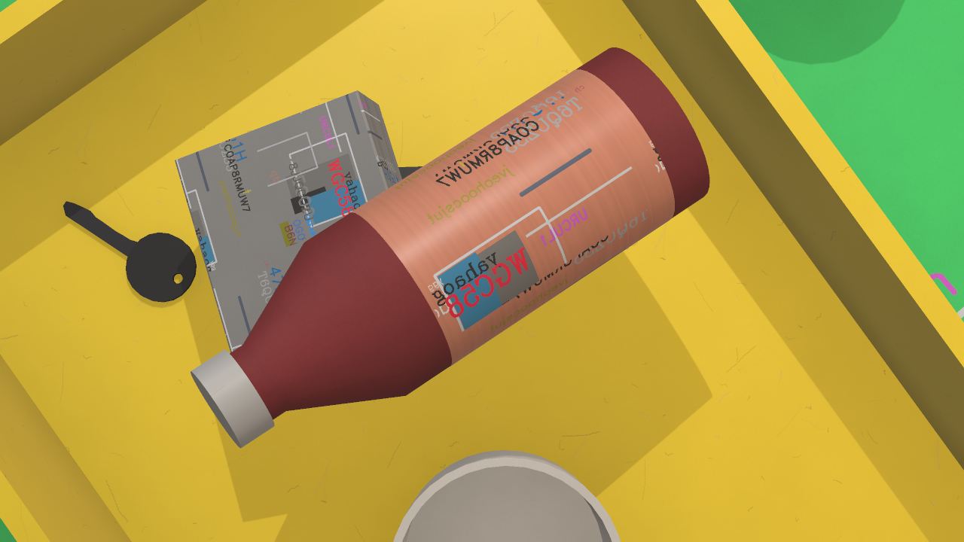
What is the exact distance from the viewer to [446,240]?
24.88 inches

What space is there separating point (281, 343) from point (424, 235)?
58 millimetres

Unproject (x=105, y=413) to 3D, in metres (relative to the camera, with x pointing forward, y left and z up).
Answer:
(0.776, 0.148, -0.056)

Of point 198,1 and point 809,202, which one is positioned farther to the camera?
point 198,1

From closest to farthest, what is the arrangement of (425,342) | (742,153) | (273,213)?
1. (425,342)
2. (273,213)
3. (742,153)

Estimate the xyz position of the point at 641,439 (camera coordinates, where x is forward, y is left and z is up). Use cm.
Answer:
(77.5, -6.3, -6.6)

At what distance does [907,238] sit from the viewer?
0.783m

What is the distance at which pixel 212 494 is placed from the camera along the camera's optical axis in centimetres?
77.4

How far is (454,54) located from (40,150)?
16.9 cm

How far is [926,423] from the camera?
0.775 m

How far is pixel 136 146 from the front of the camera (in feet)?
2.565

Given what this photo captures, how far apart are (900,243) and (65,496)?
1.025 feet

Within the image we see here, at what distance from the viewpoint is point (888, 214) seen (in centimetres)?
78.3

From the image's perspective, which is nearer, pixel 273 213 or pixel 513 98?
pixel 273 213

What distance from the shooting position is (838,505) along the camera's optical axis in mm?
773

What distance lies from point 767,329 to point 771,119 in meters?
0.124

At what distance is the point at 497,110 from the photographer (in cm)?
78.3
